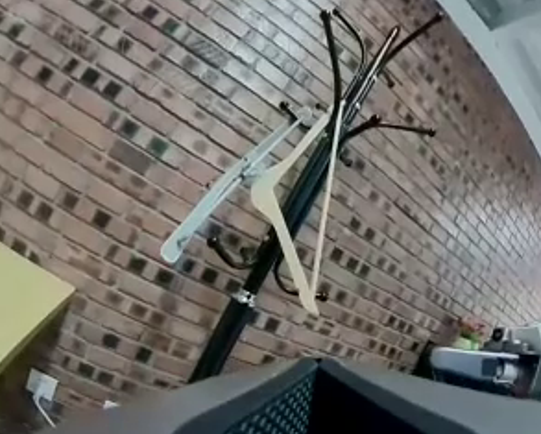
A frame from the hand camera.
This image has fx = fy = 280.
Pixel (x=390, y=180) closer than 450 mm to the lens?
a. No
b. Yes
a

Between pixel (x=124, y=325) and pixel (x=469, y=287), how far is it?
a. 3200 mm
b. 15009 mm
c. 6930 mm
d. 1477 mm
d

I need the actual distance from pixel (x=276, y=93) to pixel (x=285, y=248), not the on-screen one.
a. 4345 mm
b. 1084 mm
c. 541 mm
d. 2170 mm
c

